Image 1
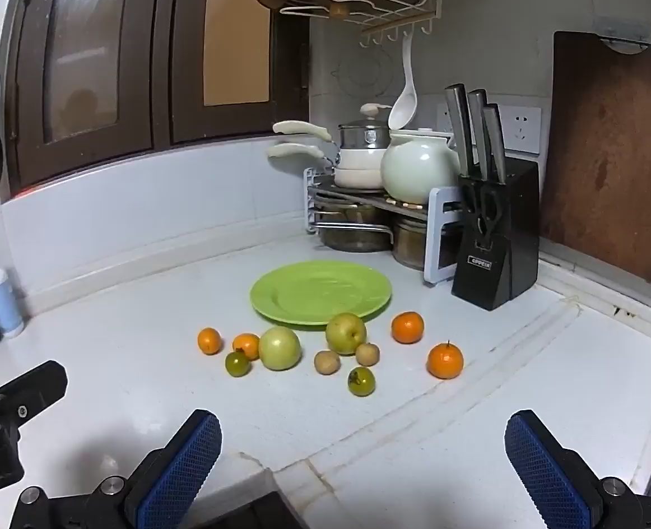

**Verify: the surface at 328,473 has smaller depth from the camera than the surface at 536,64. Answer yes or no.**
Yes.

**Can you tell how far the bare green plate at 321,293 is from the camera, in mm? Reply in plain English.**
The scene depth at the bare green plate at 321,293 is 555 millimeters.

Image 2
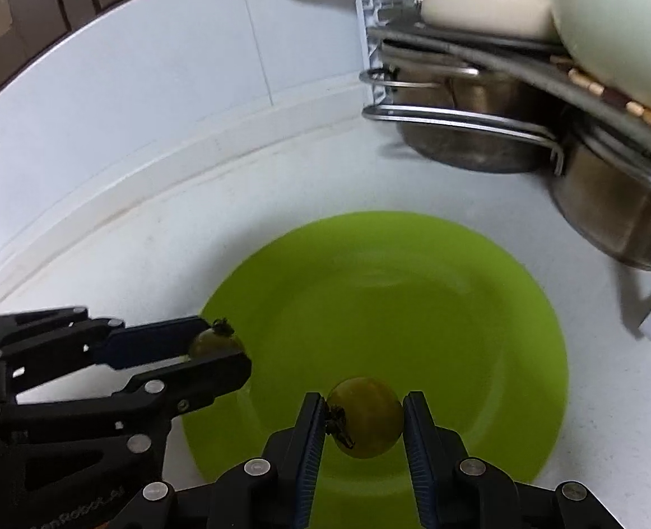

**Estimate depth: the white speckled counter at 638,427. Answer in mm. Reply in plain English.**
In this image, the depth of the white speckled counter at 638,427 is roughly 119 millimeters.

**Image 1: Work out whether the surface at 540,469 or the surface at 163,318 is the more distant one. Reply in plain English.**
Depth comparison of the surface at 540,469 and the surface at 163,318: the farther is the surface at 163,318.

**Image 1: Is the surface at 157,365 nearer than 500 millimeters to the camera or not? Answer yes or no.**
Yes.

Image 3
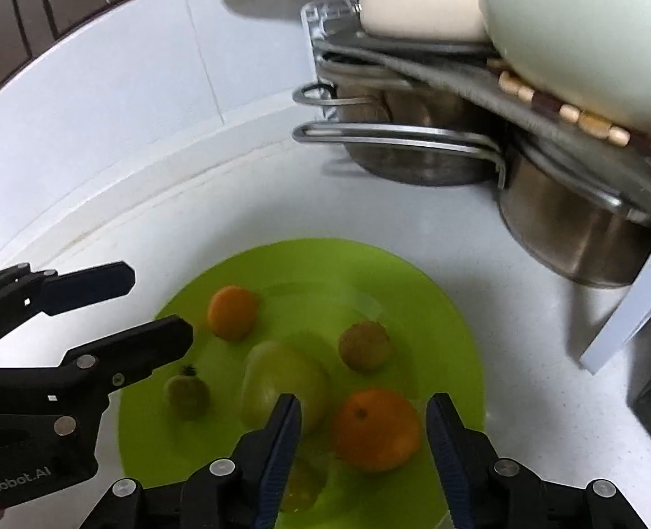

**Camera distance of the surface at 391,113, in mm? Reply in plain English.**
The range from the camera to the surface at 391,113 is 258 millimeters.

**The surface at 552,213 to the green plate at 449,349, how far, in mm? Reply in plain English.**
The segment joining the surface at 552,213 and the green plate at 449,349 has a length of 118 millimeters.

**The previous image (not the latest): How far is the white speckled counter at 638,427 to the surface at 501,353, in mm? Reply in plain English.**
The direct distance between the white speckled counter at 638,427 and the surface at 501,353 works out to 104 millimeters.

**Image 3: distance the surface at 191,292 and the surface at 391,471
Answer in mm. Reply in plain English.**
The distance separating the surface at 191,292 and the surface at 391,471 is roughly 180 millimeters.

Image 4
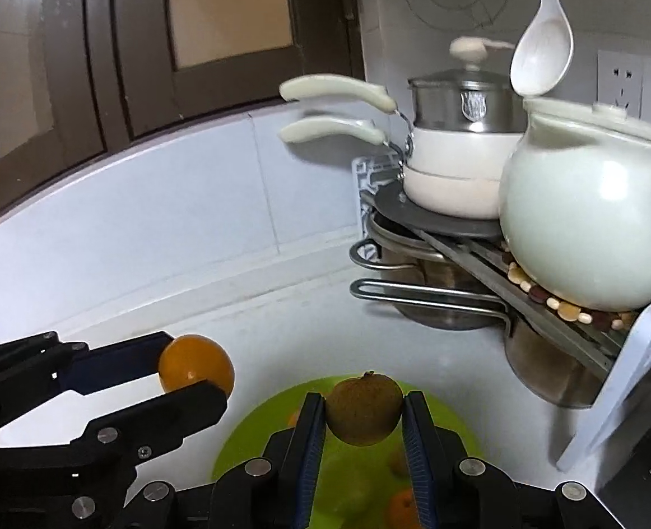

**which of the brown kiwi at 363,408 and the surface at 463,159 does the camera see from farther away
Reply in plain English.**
Measured from the camera, the farther of the brown kiwi at 363,408 and the surface at 463,159 is the surface at 463,159.

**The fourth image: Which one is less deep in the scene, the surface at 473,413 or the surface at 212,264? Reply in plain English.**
In the comparison between the surface at 473,413 and the surface at 212,264, the closer to the camera is the surface at 473,413.

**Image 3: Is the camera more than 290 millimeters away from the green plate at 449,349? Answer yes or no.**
No.

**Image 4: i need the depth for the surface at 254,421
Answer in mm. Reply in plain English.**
The surface at 254,421 appears at a camera distance of 286 millimeters.

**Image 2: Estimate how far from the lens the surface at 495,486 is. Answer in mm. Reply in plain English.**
The surface at 495,486 lies at roughly 56 millimeters from the camera.

